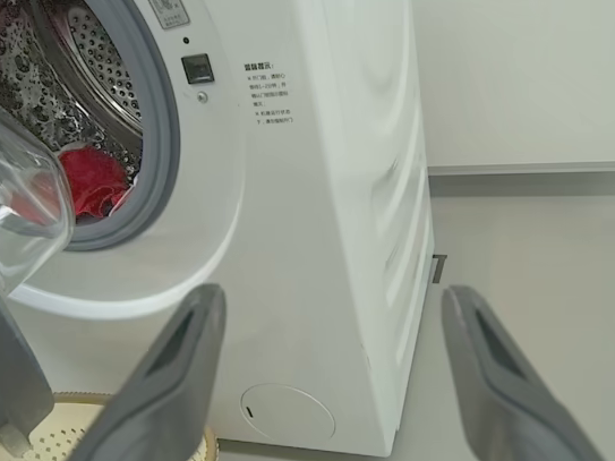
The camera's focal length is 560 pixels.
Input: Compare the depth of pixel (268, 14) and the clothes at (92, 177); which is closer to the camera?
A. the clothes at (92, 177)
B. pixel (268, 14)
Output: B
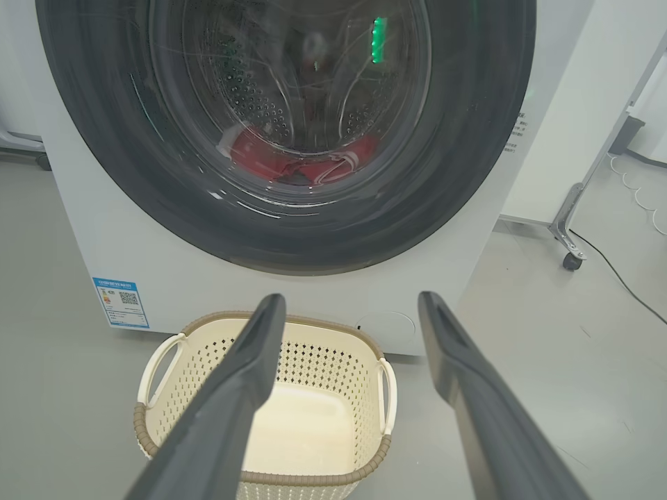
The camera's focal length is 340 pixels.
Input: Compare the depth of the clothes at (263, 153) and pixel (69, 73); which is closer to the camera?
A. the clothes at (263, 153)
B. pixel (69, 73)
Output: B
